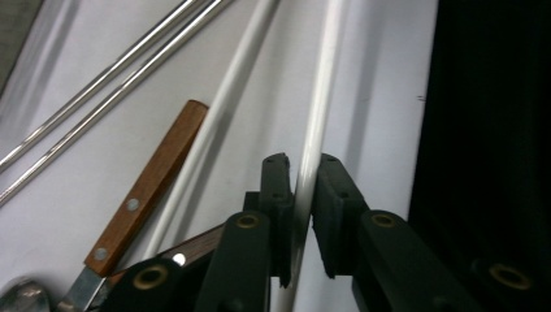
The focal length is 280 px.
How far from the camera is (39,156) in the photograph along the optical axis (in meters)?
0.16

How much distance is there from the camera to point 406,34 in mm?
151

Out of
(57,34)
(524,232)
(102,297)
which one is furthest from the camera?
(57,34)

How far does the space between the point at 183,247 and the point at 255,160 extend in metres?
0.05

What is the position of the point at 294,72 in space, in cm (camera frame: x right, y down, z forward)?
(1.1, -4.6, 15.4)

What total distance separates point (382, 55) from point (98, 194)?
6.77 inches

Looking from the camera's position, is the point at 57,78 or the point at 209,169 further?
the point at 57,78

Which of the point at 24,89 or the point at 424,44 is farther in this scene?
the point at 24,89

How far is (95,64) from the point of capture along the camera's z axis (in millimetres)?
173

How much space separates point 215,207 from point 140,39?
0.373ft

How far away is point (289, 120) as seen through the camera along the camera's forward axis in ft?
0.49

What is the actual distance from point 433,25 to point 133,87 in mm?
172

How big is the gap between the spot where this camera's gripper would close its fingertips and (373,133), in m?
0.05

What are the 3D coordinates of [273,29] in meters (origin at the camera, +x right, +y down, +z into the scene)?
(0.000, -0.073, 0.162)

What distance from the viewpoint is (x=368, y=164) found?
5.44 inches

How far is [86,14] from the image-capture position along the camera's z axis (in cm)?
18.3

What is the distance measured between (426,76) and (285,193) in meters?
0.11

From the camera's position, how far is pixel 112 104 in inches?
6.48

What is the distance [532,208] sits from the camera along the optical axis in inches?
6.22

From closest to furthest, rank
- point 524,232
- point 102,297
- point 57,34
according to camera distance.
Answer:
point 102,297
point 524,232
point 57,34

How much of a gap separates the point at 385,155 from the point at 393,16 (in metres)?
0.08

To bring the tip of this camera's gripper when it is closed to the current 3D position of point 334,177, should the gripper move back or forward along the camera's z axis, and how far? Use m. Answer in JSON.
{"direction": "back", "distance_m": 0.027}

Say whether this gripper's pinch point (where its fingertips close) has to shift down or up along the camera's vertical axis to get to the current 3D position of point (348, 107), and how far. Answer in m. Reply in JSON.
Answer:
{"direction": "up", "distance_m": 0.032}

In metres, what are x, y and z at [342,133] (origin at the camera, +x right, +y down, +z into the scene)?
(0.035, -0.011, 0.143)

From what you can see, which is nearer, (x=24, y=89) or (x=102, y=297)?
(x=102, y=297)

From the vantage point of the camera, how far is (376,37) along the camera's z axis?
15.3 cm

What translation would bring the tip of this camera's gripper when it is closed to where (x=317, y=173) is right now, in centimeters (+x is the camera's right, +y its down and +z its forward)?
(0.3, -0.1, -2.1)
